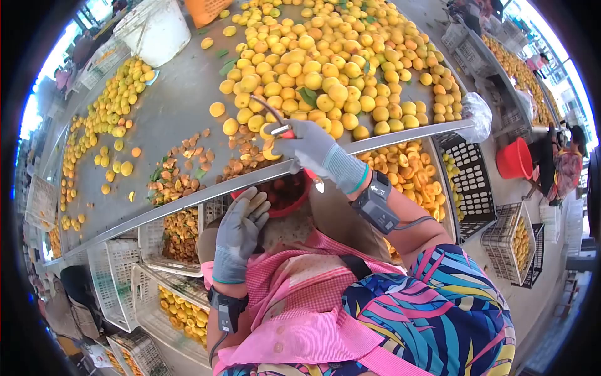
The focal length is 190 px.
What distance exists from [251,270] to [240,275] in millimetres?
80

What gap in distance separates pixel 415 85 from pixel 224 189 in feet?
2.219

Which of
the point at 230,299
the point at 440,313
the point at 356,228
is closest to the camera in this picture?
the point at 440,313

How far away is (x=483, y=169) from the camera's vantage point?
63.1 centimetres

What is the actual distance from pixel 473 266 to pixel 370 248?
9.34 inches

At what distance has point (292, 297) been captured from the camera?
31.7 centimetres

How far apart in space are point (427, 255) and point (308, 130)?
0.258m

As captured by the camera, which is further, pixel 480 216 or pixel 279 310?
pixel 480 216

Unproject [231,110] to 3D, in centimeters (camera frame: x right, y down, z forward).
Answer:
(-22.6, -24.2, 48.8)

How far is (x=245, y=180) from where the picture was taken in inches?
16.10

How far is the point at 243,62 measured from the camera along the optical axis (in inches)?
18.18

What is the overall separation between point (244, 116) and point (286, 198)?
1.333ft

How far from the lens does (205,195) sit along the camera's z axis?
0.404 m

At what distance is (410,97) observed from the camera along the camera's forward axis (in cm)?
50.3

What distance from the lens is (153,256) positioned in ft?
1.948

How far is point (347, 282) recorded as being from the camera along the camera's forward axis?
0.316m

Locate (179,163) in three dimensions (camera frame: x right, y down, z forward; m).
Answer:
(-0.368, -0.089, 0.451)

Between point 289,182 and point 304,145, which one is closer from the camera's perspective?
point 304,145

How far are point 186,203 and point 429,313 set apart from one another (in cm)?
50.7

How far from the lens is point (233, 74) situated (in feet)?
1.495

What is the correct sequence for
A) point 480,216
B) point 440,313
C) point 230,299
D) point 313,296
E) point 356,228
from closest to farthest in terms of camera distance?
point 440,313 < point 230,299 < point 313,296 < point 356,228 < point 480,216

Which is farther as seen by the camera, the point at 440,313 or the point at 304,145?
the point at 304,145

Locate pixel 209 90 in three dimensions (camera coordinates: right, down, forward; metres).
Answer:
(-0.310, -0.326, 0.481)
